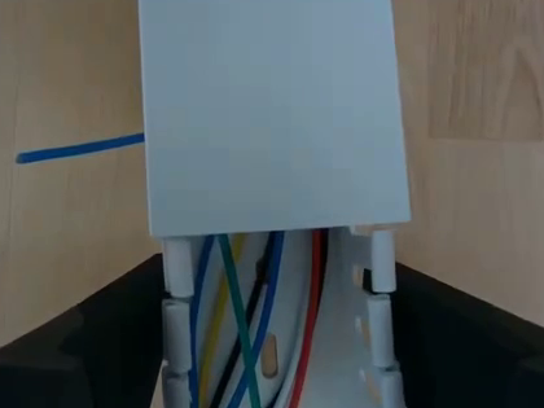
Checking: how far is pixel (x=310, y=8) from my camera right now, in centimeters? Digits only.

7.5

Estimate how far from the lens pixel (x=351, y=337) is. (Unit: centimeters) Digits only.

12.0

How far off is pixel (x=294, y=118) from whoever took this picture, in centimeters? Digits only.

7.4

What distance separates pixel (x=104, y=223) from pixel (x=294, y=118), in centimeters? Digits only.

7.6

Which is farther away in this picture, pixel (x=317, y=200) or pixel (x=104, y=223)?

pixel (x=104, y=223)

